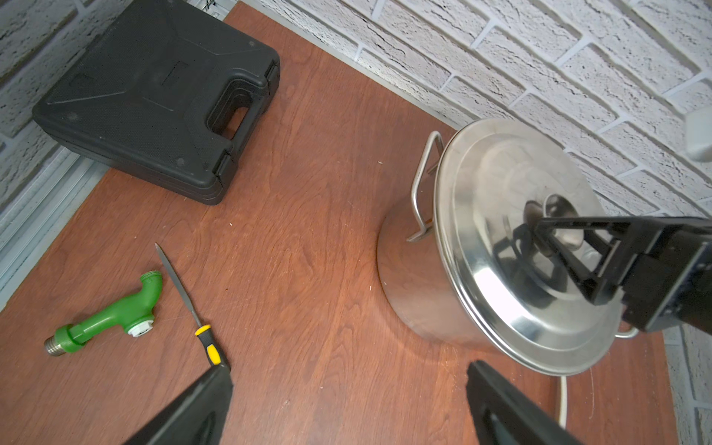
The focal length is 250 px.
Query: I want to know how far the green fitting at (111, 316) is from the camera. [cm] Answer in a sentence.
Result: The range from the camera to the green fitting at (111, 316) is 25.4cm.
Query: distance camera the spot at pixel (296, 299)
[cm] Answer in a sentence.
Result: Along the camera's viewing axis, the spot at pixel (296, 299) is 33.7cm out.
Query: Please compare the black case at (154, 96) and the spot at pixel (348, 19) and say which is nearer to the camera. Answer in a sentence.
Result: The black case at (154, 96) and the spot at pixel (348, 19) differ in depth, and the closer of them is the black case at (154, 96).
Query: Which is farther from the spot the photo was taken from, the spot at pixel (161, 315) or the spot at pixel (584, 18)? Answer in a sentence.
Result: Between the spot at pixel (161, 315) and the spot at pixel (584, 18), the more distant from the lens is the spot at pixel (584, 18).
Query: Camera distance of the small screwdriver at (193, 308) (cm)? Answer in a sentence.
Result: Seen from the camera, the small screwdriver at (193, 308) lies at a depth of 29.2cm.
